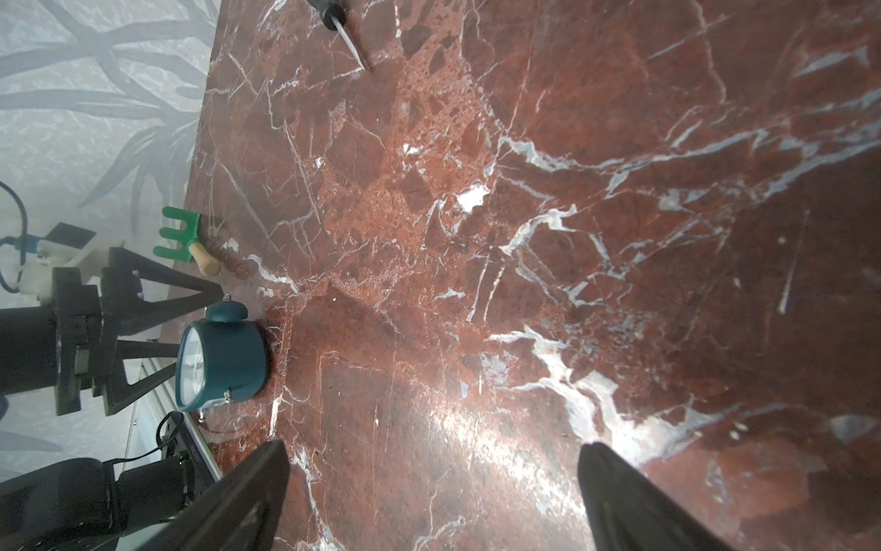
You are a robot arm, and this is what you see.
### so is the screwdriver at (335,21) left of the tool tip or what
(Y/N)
Y

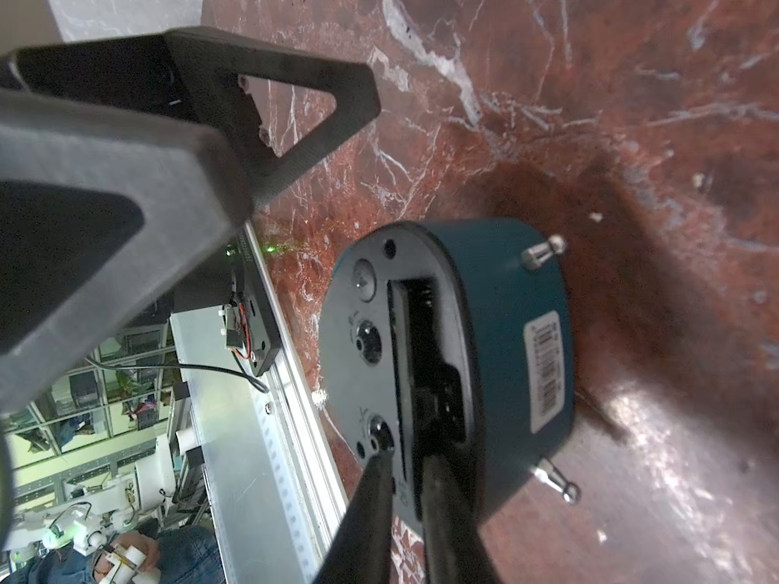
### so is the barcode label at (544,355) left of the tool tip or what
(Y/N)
N

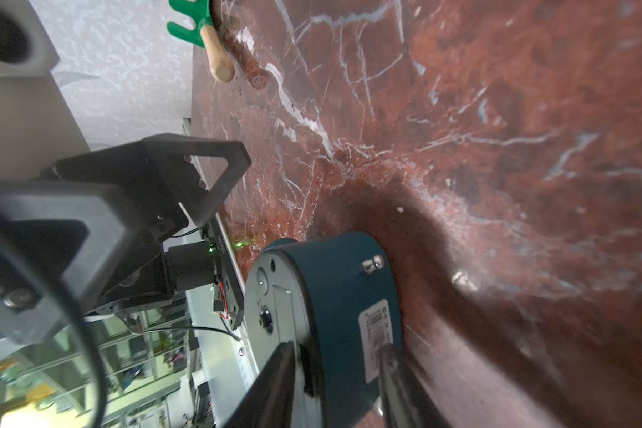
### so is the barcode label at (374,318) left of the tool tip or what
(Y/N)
N

